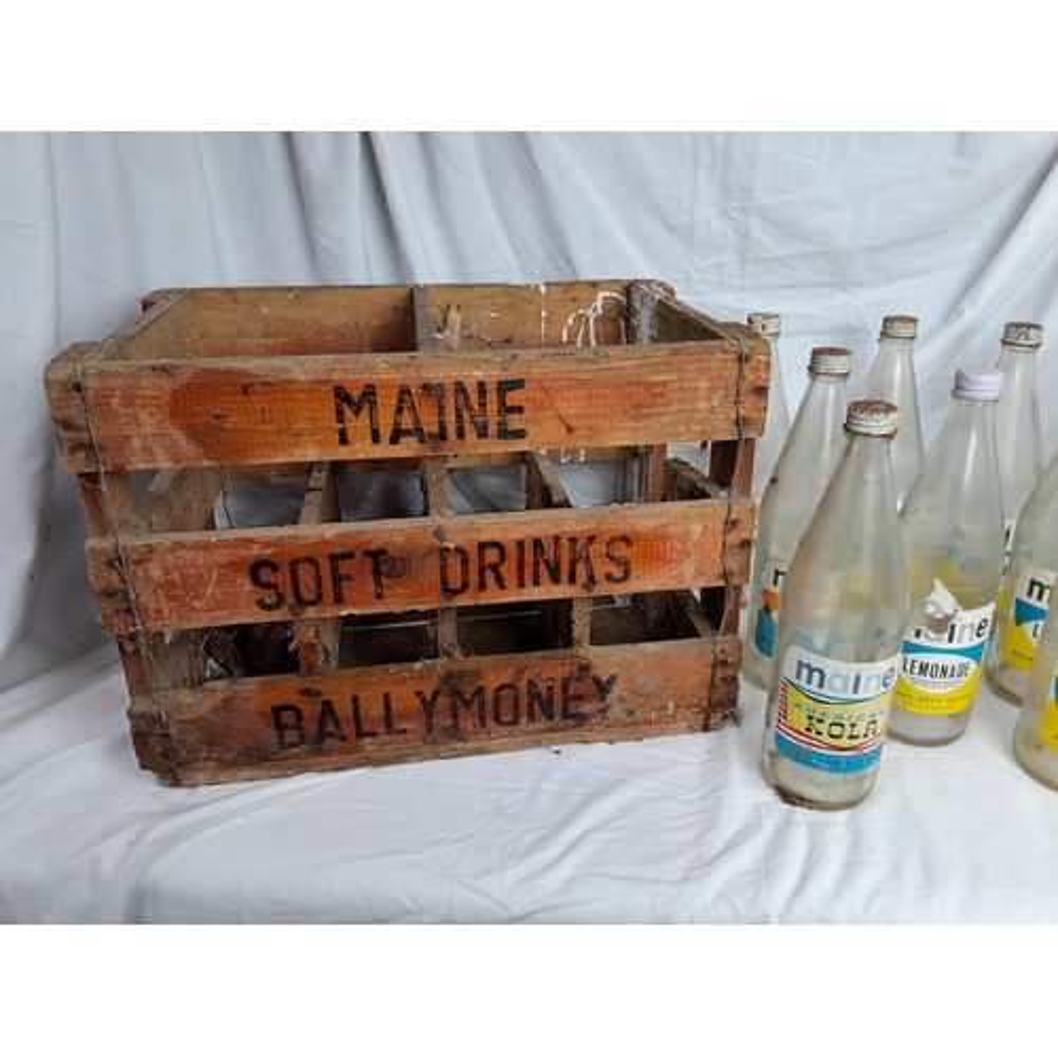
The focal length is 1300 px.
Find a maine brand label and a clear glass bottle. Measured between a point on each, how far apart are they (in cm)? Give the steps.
Maine brand label: at (942, 657), depth ≈ 96.7 cm
Clear glass bottle: at (838, 629), depth ≈ 93.0 cm
Difference in the image plane ≈ 8.9 cm
Depth difference = 96.7 - 93.0 = 3.7 cm
Total distance = √(difference in the image plane² + depth difference²) = √(8.9² + 3.7²) = 9.6 cm
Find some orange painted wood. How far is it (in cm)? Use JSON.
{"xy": [398, 405], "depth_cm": 88.2}
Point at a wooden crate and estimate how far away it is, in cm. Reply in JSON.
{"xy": [434, 572], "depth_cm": 92.5}
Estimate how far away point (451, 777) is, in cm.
97.9
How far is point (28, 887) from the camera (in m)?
0.895
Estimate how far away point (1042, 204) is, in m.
1.212
